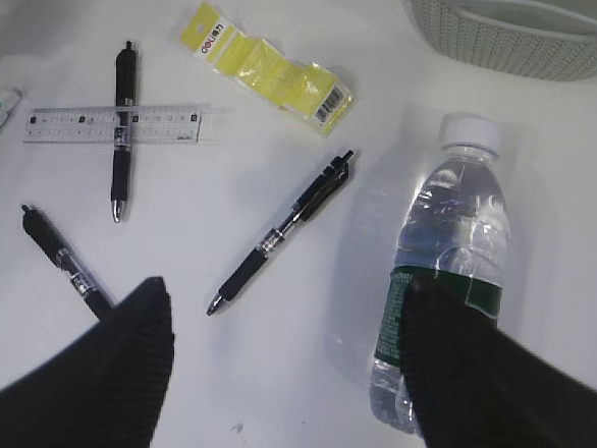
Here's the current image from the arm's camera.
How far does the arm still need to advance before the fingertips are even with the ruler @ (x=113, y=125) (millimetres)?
Approx. 274 millimetres.
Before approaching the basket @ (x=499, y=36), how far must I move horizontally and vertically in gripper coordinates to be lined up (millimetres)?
Right: 126 millimetres, then up: 32 millimetres.
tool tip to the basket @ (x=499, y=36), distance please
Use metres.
Approx. 0.229 metres.
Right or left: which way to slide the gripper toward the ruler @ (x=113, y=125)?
Left.
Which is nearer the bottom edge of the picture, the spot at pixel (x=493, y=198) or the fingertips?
The fingertips.
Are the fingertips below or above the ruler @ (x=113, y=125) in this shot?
Below.
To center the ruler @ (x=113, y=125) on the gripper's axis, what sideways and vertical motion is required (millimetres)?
Left: 125 millimetres, then down: 45 millimetres.
